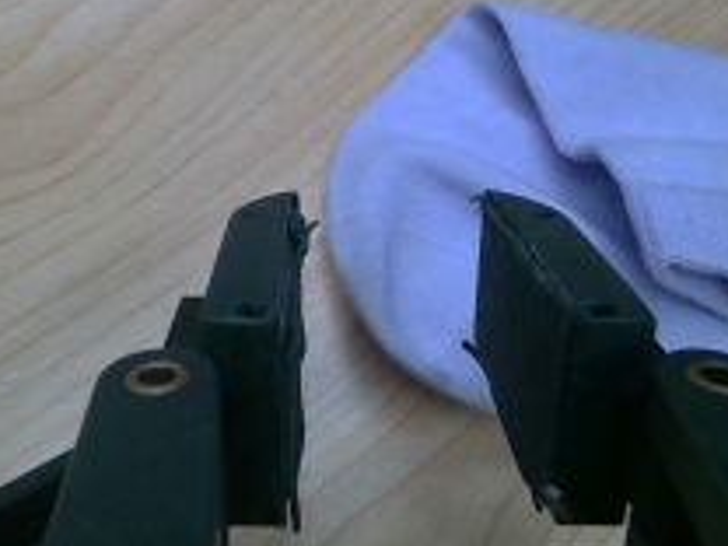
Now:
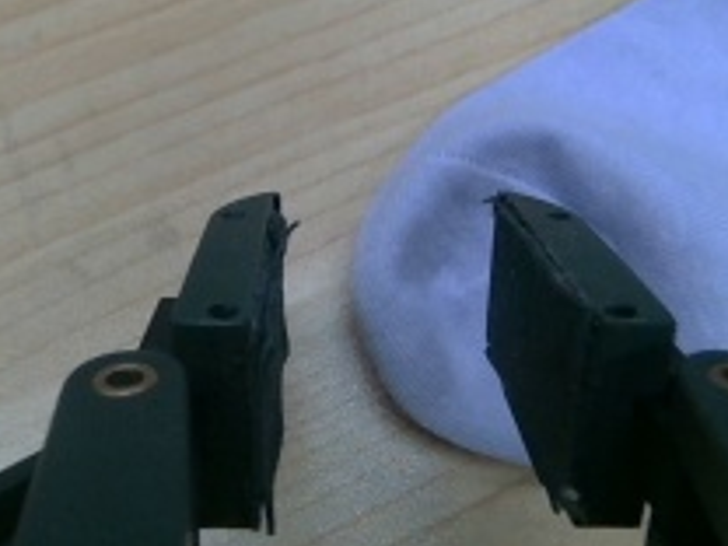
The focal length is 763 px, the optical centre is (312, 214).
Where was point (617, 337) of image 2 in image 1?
on the gripper
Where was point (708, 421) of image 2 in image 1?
on the gripper
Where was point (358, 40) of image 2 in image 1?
out of view
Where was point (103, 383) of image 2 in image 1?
on the gripper
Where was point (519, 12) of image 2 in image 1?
out of view
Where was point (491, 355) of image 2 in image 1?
on the gripper
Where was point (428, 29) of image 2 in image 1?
out of view
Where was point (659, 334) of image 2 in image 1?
on the gripper
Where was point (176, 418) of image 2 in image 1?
on the gripper
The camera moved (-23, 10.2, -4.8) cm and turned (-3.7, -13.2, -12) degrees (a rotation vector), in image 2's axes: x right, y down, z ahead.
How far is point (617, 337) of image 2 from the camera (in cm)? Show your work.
Match in image 1: it moves with the camera, so can't triangulate
Depth by eye ~ 7.1 cm
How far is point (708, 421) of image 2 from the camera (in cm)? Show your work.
Match in image 1: it moves with the camera, so can't triangulate
Depth by eye ~ 6.3 cm
